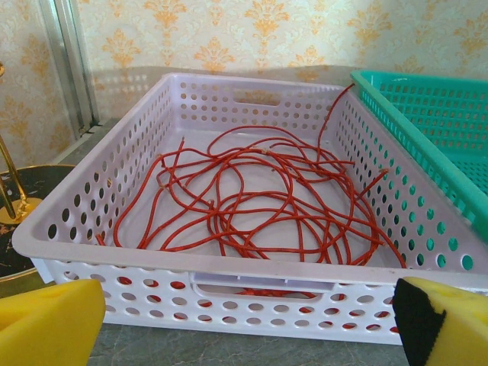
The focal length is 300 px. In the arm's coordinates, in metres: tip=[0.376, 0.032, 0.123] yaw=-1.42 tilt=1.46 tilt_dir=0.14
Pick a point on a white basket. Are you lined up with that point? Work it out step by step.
White basket: pixel (252, 270)
Going straight down, the gripper lands: below the picture
Offset right in the picture ≈ 0.007 m
Offset up in the picture ≈ 0.037 m
Picture right, in the arm's axes = (cos(yaw), sin(yaw)) = (cos(-1.42), sin(-1.42)) = (0.150, -0.989)
Picture up, in the arm's axes = (-sin(yaw), cos(yaw)) = (0.989, 0.150)
Move = offset right · picture right + offset up · picture up = 0.007 · (0.150, -0.989) + 0.037 · (0.989, 0.150) = (0.038, -0.001) m
New position = tip + move = (0.376, 0.032) + (0.038, -0.001) = (0.414, 0.031) m
Length of the move = √(0.038² + (-0.001)²) = 0.038 m
Lined up (within 0.02 m)? 0.038 ≥ 0.02, so no
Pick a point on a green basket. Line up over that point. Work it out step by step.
Green basket: pixel (427, 107)
Going straight down, the gripper lands: below the picture
Offset right in the picture ≈ 0.259 m
Offset up in the picture ≈ 0.354 m
Picture right, in the arm's axes = (cos(yaw), sin(yaw)) = (cos(-1.42), sin(-1.42)) = (0.150, -0.989)
Picture up, in the arm's axes = (-sin(yaw), cos(yaw)) = (0.989, 0.150)
Move = offset right · picture right + offset up · picture up = 0.259 · (0.150, -0.989) + 0.354 · (0.989, 0.150) = (0.389, -0.203) m
New position = tip + move = (0.376, 0.032) + (0.389, -0.203) = (0.765, -0.171) m
Length of the move = √(0.389² + (-0.203)²) = 0.439 m
Lined up before moving (within 0.02 m)? 0.439 ≥ 0.02, so no
